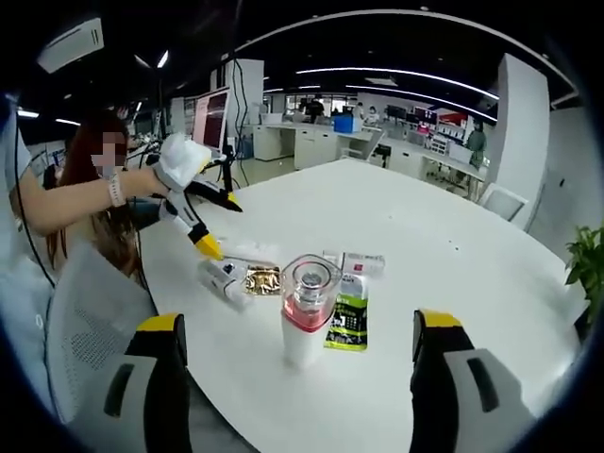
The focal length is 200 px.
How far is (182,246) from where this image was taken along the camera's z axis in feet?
1.331

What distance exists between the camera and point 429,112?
317.5 cm

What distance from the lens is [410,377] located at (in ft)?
0.587

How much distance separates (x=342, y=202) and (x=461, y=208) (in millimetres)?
560

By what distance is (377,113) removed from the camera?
4.342 m

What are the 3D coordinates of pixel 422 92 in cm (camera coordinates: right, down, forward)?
(320.8, -349.0, 357.5)

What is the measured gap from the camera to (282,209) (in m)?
0.561

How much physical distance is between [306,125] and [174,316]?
370.6 cm

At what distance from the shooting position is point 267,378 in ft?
0.633

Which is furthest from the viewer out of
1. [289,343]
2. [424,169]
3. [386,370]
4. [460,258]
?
[424,169]

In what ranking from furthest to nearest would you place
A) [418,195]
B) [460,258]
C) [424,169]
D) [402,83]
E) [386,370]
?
[402,83] > [424,169] > [418,195] > [460,258] > [386,370]

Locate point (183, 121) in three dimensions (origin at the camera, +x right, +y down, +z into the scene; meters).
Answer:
(-3.122, -2.835, 4.150)

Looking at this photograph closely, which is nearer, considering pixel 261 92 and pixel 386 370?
pixel 386 370

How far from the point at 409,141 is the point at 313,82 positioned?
347.7 centimetres

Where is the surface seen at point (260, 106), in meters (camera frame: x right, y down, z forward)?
(-0.827, -2.521, 3.571)

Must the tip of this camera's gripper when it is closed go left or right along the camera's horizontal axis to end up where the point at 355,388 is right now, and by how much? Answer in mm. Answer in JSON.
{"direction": "right", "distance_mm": 58}

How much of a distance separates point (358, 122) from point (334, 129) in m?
0.484

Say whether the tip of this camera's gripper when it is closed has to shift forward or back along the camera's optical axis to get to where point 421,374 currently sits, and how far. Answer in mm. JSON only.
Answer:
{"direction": "back", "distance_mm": 72}

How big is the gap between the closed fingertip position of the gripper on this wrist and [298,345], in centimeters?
7.3

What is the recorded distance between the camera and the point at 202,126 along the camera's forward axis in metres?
0.642

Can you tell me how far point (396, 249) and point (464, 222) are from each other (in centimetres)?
40.6

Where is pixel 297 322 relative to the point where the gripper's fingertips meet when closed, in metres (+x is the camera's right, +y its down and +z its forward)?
(-0.013, 0.021, 0.019)

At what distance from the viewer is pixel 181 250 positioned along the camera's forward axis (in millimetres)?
395

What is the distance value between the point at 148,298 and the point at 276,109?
5.688 metres

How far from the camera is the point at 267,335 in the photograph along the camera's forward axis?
0.250 metres

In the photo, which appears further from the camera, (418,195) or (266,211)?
(418,195)

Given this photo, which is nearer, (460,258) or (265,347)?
(265,347)
